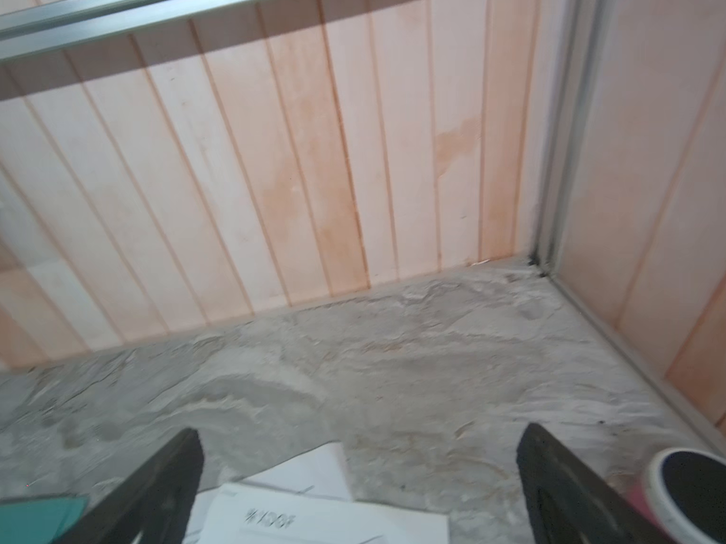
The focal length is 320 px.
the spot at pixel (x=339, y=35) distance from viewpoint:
35.4 cm
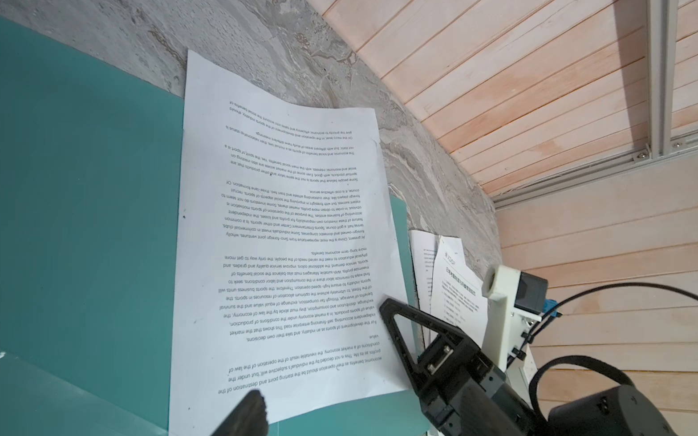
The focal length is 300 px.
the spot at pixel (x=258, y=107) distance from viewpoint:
32.3 cm
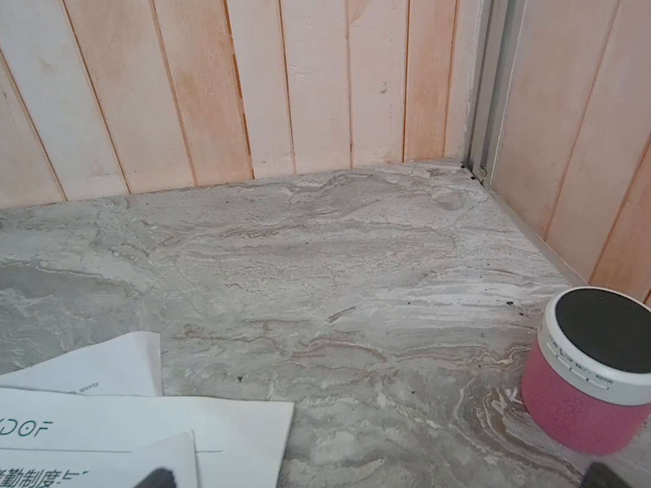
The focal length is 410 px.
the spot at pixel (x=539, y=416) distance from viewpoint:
20.6 cm
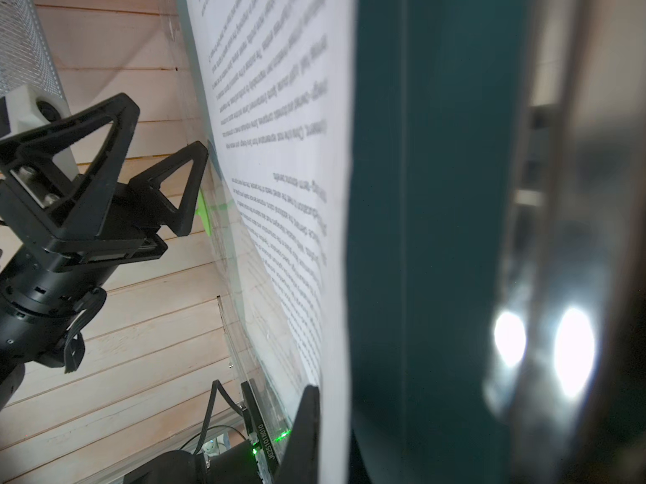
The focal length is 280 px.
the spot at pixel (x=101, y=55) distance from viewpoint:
38.9 cm
